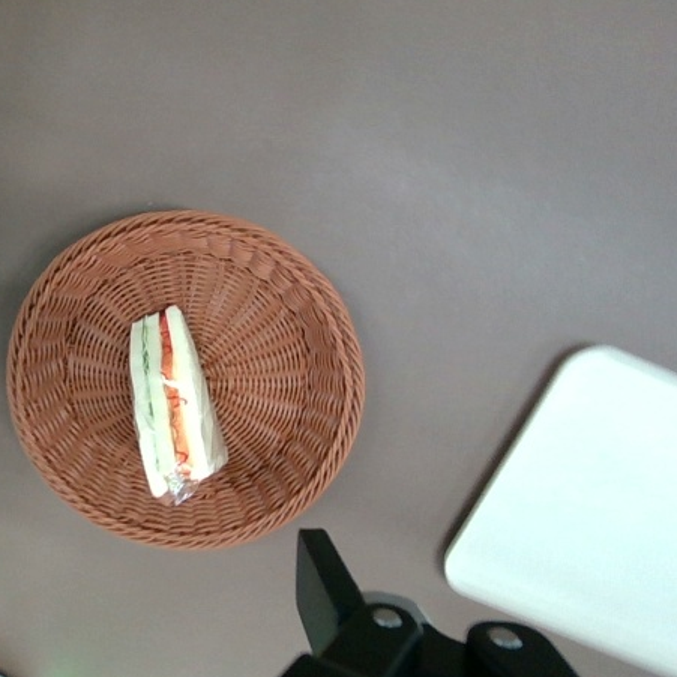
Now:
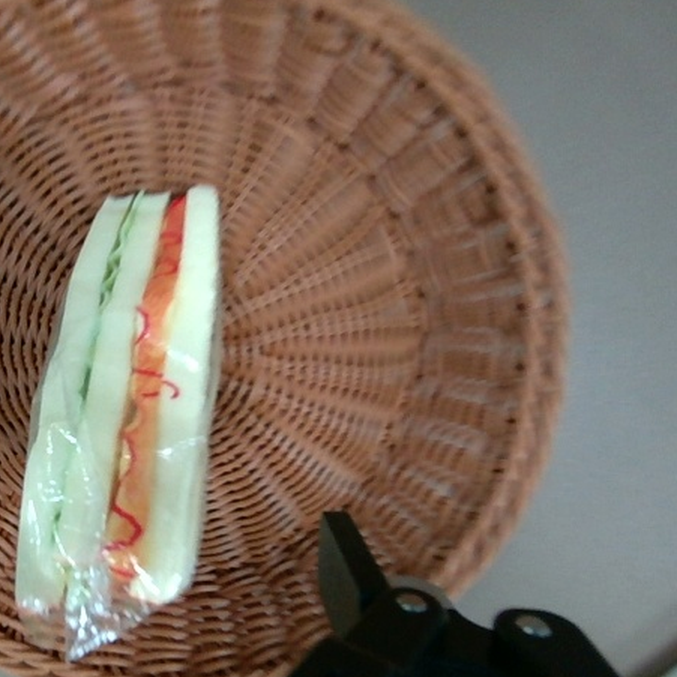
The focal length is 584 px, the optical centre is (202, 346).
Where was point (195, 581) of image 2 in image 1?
[237, 482]
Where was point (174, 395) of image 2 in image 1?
[185, 403]
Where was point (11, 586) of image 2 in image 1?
[150, 510]
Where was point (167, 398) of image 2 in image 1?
[183, 405]
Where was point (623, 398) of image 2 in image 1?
[417, 325]
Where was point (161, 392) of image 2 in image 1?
[180, 403]
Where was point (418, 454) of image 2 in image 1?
[316, 387]
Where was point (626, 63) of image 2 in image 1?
[351, 171]
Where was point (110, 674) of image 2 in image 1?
[209, 536]
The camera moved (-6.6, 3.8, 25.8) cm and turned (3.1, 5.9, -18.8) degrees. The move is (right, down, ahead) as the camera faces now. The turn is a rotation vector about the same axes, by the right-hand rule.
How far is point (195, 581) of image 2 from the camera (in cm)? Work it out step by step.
In image 1: (237, 482)
Lens distortion: small
Without the rotation = (237, 482) rotated by (-3.1, -5.9, 18.8) degrees = (126, 510)
Shift in y = 510 − 581 = -71 px
Pixels from centre = 510 − 346 = 164 px
Depth = (focal length × move down − pixels from centre × move ahead) ÷ shift = (584 × 3.8 − 164 × 25.8) ÷ (-71) = (2219.2 − 4231.2) ÷ (-71) = -2012 ÷ (-71) = 28.3 cm
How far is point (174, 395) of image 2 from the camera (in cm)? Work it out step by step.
In image 1: (185, 403)
Lens distortion: small
Without the rotation = (185, 403) rotated by (-3.1, -5.9, 18.8) degrees = (102, 417)
Shift in x = 102 − 174 = -72 px
Pixels from centre = 102 − 202 = -100 px
Depth = (focal length × move right − pixels from centre × move ahead) ÷ shift = (584 × (-6.6) − (-100) × 25.8) ÷ (-72) = (-3854.4 − (-2580)) ÷ (-72) = -1274.4 ÷ (-72) = 17.7 cm
